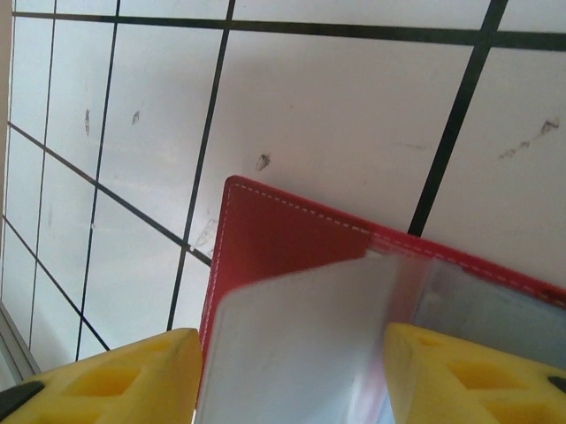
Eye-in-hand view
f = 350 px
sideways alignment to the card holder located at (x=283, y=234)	Left: 2 millimeters.
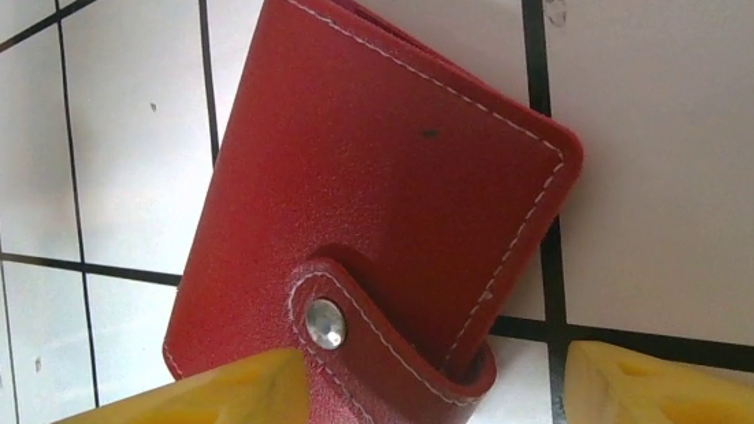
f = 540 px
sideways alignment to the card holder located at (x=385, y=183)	Left: 9 millimeters.
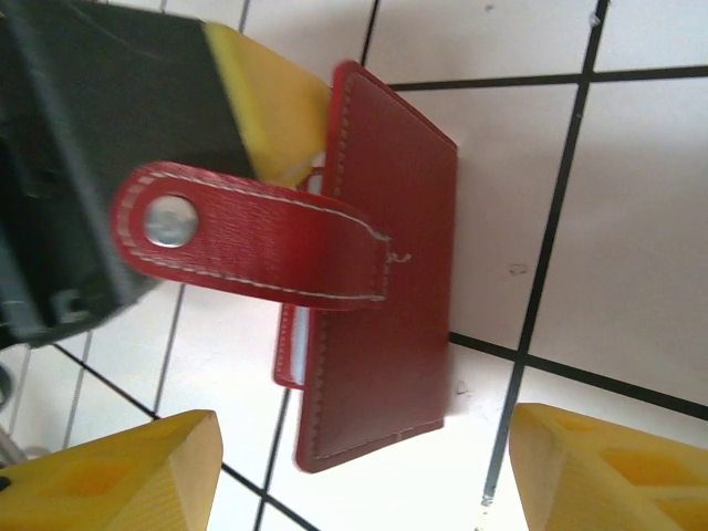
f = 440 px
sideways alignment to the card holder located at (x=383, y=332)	Right: 6 millimeters.
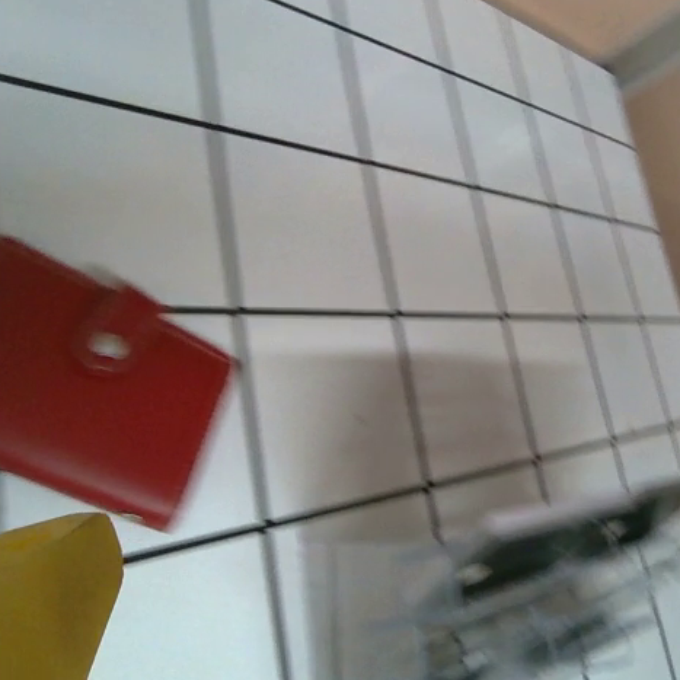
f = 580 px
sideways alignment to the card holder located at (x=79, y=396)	Left: 117 millimeters.
